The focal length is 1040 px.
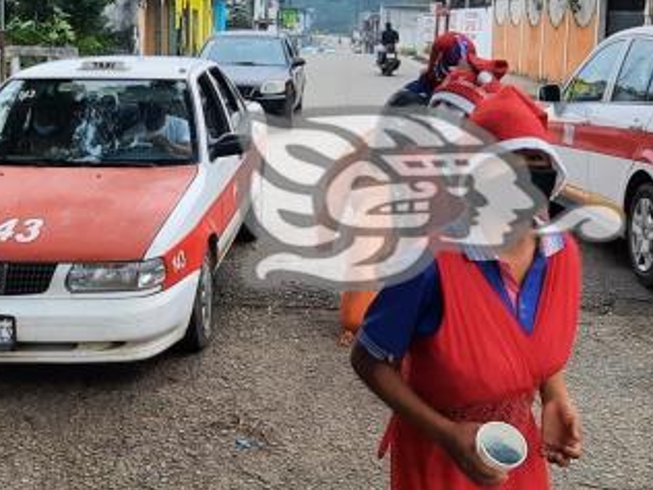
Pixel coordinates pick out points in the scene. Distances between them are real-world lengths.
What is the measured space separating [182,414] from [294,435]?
555 mm

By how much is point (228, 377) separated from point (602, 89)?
366cm

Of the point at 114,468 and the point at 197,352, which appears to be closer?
the point at 114,468

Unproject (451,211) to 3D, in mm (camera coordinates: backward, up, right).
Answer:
(-2326, 75, 282)

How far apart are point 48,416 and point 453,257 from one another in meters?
3.02

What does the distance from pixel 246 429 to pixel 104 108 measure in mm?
2459

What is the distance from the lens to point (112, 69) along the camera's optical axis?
645cm

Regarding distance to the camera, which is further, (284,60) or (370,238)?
(284,60)

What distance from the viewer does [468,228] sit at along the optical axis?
7.14 feet

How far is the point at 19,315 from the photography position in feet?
15.2

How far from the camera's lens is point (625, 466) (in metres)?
4.02

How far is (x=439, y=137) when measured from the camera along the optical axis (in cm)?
383

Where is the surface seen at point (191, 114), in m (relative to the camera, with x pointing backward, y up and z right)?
(-6.05, 0.75, -0.77)

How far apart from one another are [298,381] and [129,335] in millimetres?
850

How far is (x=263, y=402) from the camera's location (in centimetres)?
478

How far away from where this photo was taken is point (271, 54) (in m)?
17.5

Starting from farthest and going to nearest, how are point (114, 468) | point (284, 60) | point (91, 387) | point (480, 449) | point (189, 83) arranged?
point (284, 60)
point (189, 83)
point (91, 387)
point (114, 468)
point (480, 449)

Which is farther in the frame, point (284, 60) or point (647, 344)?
point (284, 60)

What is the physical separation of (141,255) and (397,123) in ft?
4.41

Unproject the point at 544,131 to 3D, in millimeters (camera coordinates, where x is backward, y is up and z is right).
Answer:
(-2246, 249, 478)

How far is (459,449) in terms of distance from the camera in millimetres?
2014

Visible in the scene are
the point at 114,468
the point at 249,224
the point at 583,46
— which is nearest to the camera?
the point at 114,468

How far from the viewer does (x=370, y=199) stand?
18.6ft
